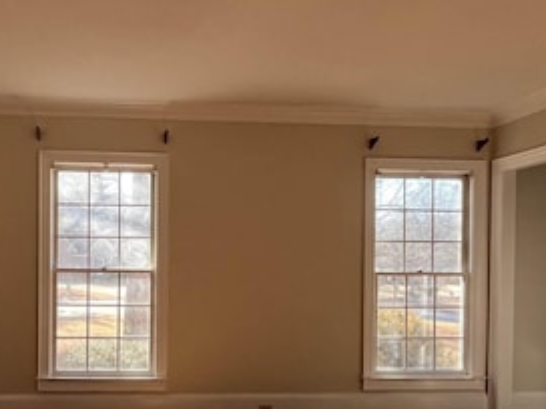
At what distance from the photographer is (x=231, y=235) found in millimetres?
4894

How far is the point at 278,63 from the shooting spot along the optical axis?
3974 mm

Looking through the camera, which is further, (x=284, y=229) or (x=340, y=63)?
(x=284, y=229)

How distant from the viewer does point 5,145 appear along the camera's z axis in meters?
4.42

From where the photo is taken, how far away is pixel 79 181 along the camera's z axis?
15.2 feet

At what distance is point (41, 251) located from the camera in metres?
4.40

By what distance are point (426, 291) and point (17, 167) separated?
3.70m

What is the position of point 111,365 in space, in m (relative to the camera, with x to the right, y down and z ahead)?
(-1.36, 1.37, 4.53)

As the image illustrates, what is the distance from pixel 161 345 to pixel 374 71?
2.62m

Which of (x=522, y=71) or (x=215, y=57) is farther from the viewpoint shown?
(x=522, y=71)

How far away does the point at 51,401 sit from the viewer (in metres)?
4.29

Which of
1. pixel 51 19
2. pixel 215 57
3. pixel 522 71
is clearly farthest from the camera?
pixel 522 71

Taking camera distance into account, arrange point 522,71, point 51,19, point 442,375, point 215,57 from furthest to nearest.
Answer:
point 442,375, point 522,71, point 215,57, point 51,19

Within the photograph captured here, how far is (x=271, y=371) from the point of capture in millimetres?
4839

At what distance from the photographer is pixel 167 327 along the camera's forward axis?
4.63 meters

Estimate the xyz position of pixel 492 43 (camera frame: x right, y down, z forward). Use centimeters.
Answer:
(124, -93, 390)

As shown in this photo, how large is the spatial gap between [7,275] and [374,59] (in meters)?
3.16

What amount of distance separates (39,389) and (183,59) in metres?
2.83

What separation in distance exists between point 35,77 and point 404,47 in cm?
246

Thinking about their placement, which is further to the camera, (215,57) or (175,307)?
(175,307)

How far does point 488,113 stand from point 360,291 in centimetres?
189

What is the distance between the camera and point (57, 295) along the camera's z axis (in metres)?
4.47

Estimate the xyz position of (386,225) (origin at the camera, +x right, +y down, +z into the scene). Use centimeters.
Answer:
(94, 21, 536)
